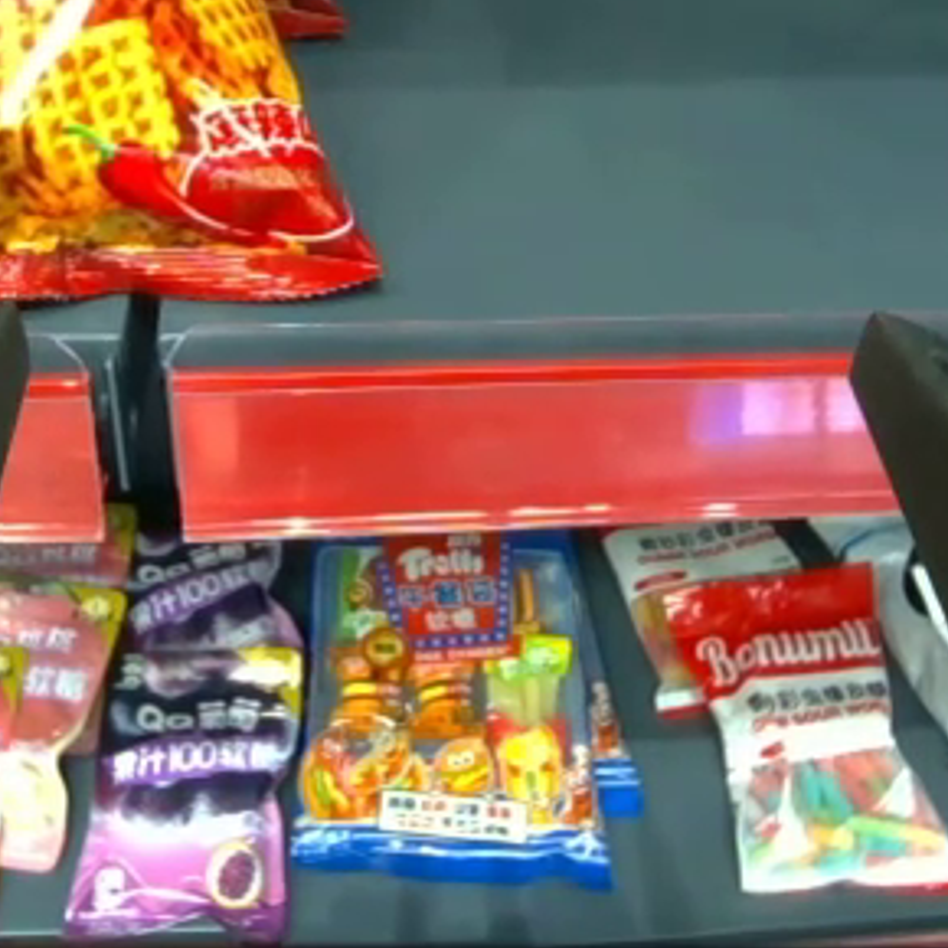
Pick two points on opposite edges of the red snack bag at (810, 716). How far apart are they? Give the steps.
Real size ~ 13.9 cm
Edges: (772, 580), (858, 882)
Apparent size = sqrt((858 - 772)**2 + (882 - 580)**2) = 314 px
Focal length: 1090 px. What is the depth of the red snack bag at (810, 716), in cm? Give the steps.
Distance from the camera = focal length * real size / apparent size = 1090 * 13.9 / 314 = 48.3 cm
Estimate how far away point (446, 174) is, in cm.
25.8
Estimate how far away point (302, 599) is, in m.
0.551
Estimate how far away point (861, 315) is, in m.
0.221
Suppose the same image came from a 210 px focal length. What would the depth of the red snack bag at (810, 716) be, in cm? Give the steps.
Distance from the camera = focal length * real size / apparent size = 210 * 13.9 / 314 = 9.3 cm
